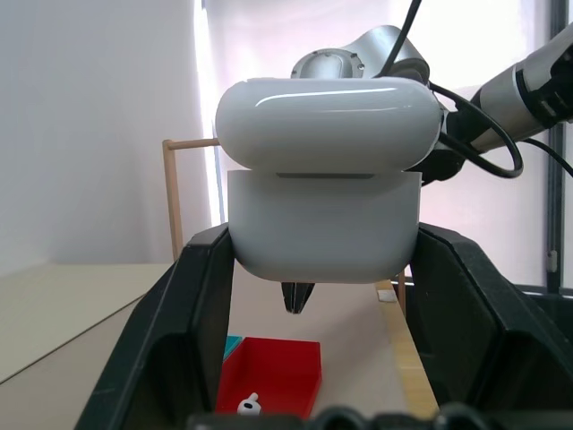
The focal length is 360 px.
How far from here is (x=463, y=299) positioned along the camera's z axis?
0.067 metres

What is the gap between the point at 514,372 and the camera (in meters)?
0.064

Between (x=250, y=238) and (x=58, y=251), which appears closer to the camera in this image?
(x=250, y=238)

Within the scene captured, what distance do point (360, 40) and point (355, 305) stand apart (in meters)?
0.342

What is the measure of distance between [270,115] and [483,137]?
0.339 m

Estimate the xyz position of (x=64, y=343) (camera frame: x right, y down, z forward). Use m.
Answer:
(-0.265, 0.155, 0.422)

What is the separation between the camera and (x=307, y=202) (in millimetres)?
88

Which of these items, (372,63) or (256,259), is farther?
(372,63)

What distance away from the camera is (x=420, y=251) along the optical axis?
91mm

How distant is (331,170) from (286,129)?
0.015 metres

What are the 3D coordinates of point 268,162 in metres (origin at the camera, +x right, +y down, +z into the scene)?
(-0.004, -0.012, 0.081)

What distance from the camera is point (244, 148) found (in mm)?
79

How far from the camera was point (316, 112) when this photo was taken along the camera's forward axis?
7.4 cm

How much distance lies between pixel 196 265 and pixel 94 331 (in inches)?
18.30

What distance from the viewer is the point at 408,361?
338 mm

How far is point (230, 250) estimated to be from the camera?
97 mm

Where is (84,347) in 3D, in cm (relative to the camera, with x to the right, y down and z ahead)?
(-23.3, 15.4, 40.9)

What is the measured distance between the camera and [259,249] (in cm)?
9.2

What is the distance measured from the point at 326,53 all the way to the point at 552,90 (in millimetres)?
188

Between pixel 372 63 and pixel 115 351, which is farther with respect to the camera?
pixel 372 63

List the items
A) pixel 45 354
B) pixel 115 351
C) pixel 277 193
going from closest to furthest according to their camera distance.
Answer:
1. pixel 115 351
2. pixel 277 193
3. pixel 45 354

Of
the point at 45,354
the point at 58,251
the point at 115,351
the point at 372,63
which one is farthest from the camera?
the point at 58,251

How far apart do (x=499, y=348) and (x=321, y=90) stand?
61 mm
